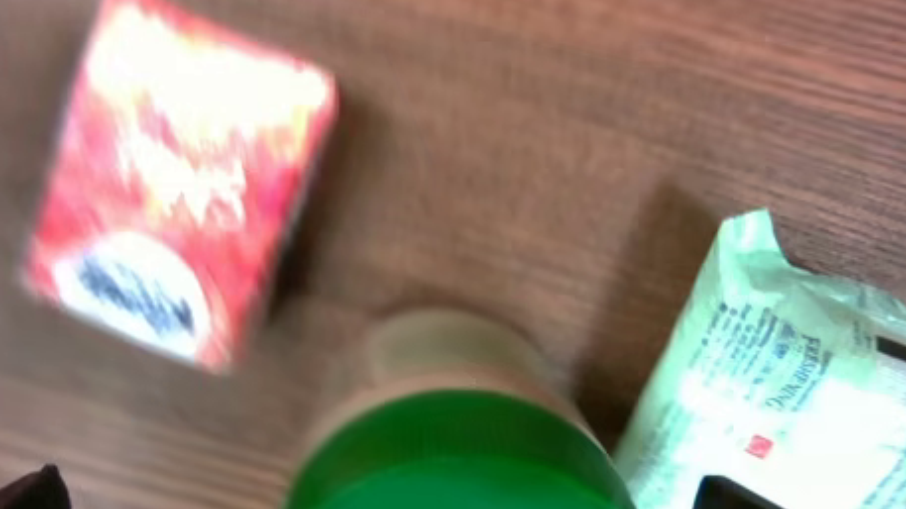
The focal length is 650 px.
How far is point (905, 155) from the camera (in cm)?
16.0
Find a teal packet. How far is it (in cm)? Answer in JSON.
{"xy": [823, 397], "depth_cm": 14.0}
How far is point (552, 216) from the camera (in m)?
0.167
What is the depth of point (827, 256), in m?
0.166
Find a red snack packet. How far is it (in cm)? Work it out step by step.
Pixel: (201, 111)
Edge pixels: (116, 331), (227, 32)
Apparent span = √((227 − 116)² + (331 − 32)²) = 319 px
Physical span ≈ 7.2 cm
Distance = focal length × physical span ÷ apparent span = 650 × 7.2 ÷ 319 = 14.7 cm
